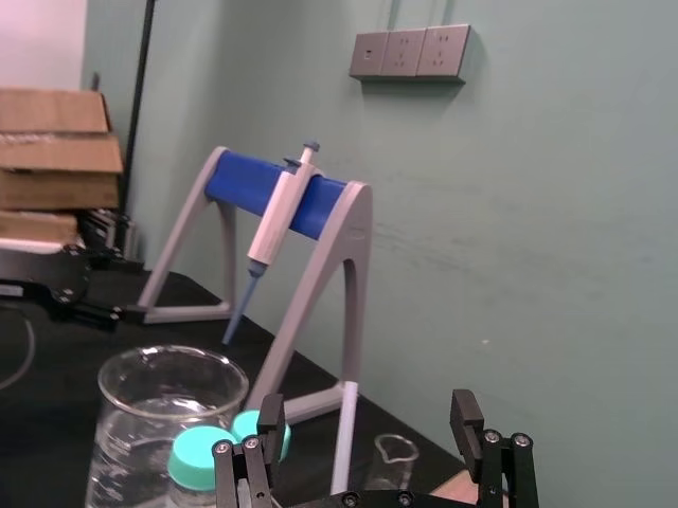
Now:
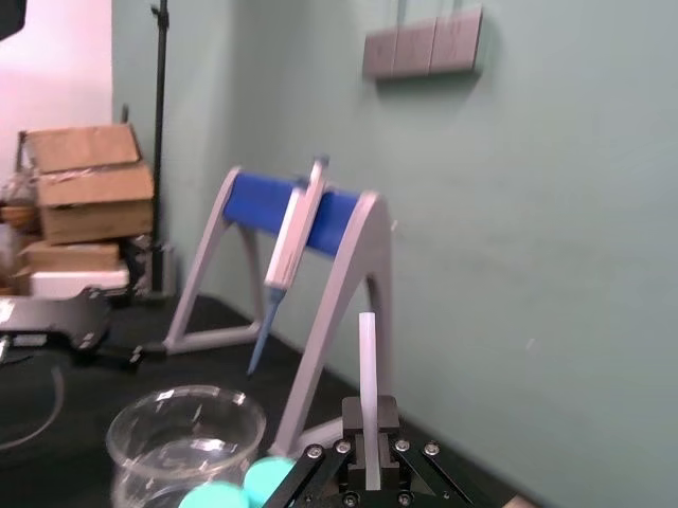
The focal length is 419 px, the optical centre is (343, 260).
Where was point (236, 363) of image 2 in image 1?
[206, 338]
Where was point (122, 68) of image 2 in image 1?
[96, 34]
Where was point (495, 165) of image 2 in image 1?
[468, 172]
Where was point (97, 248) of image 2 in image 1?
[55, 218]
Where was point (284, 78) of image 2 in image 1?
[270, 66]
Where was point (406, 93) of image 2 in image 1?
[390, 95]
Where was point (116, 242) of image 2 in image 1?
[74, 215]
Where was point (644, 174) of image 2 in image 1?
[600, 192]
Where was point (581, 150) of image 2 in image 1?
[547, 166]
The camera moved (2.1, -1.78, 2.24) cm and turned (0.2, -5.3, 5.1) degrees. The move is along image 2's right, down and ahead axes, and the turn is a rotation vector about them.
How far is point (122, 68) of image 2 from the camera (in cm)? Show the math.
Match in image 1: (96, 34)
Lens distortion: small
With the camera's turn undone = (96, 34) rotated by (-0.2, 5.3, -5.1) degrees = (128, 67)
Shift in x = 128 - 122 = 6 px, too small to triangulate
Estimated depth ≈ 215.0 cm
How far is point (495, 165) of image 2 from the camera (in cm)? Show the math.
Match in image 1: (468, 172)
Lens distortion: small
With the camera's turn undone = (468, 172) rotated by (-0.2, 5.3, -5.1) degrees = (503, 158)
Shift in x = 503 - 495 = 8 px, too small to triangulate
Estimated depth ≈ 69.3 cm
